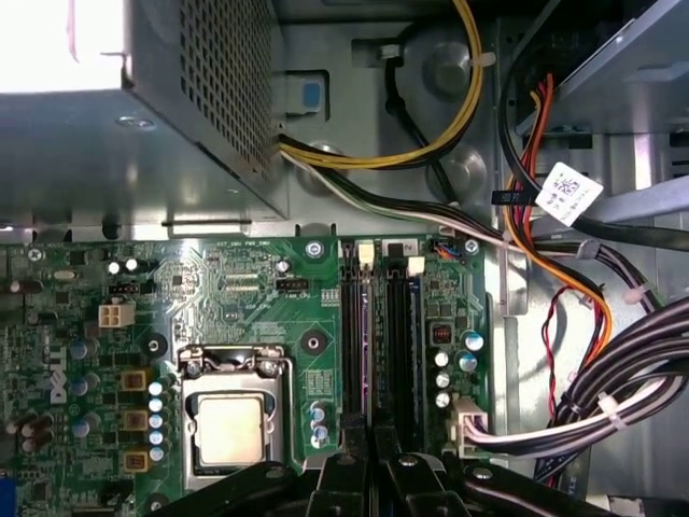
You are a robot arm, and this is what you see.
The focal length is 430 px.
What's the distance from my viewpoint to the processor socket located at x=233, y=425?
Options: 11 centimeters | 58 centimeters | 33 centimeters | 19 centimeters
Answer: 19 centimeters
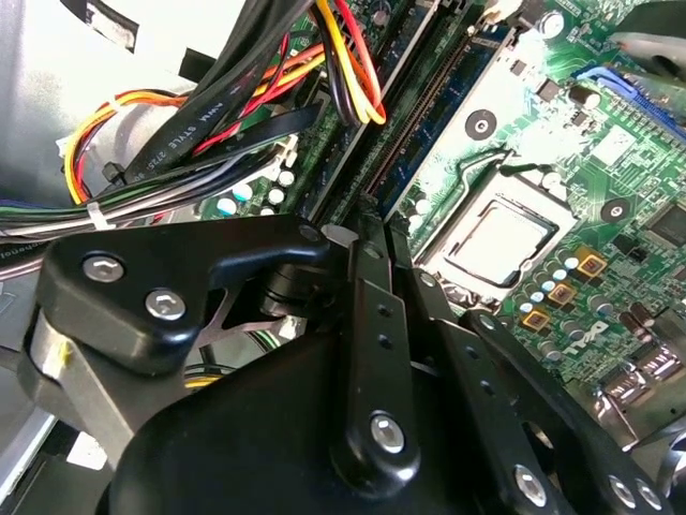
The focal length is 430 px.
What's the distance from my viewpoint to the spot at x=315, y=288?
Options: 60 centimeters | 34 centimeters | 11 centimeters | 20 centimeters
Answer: 11 centimeters
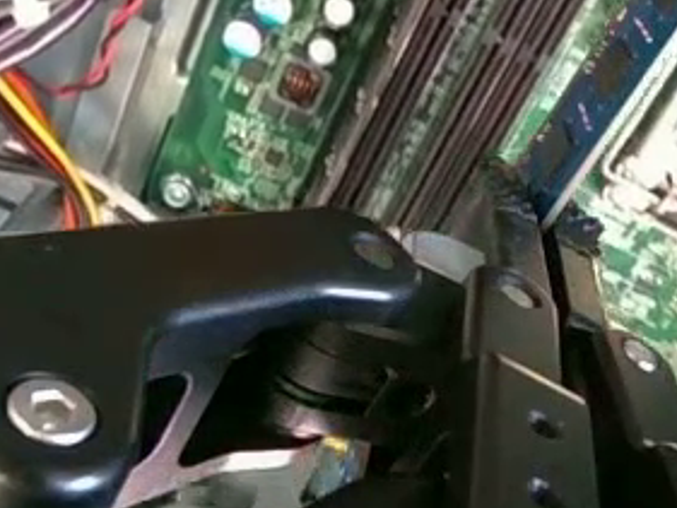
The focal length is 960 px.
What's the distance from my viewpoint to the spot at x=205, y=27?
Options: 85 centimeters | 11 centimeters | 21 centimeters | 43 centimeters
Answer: 21 centimeters
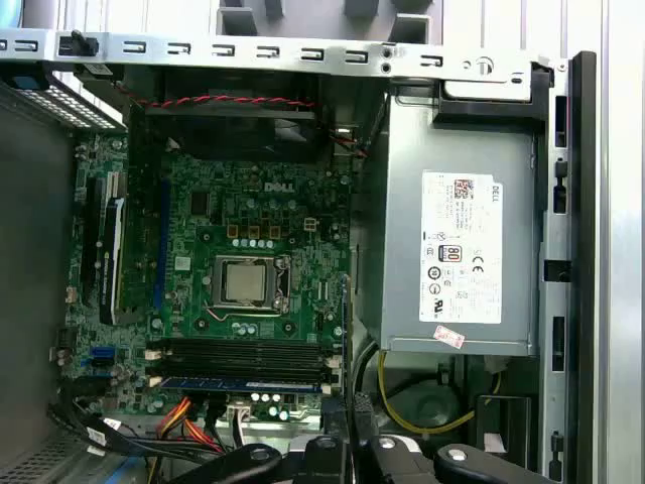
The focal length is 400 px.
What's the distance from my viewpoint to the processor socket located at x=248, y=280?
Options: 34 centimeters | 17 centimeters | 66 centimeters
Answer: 34 centimeters
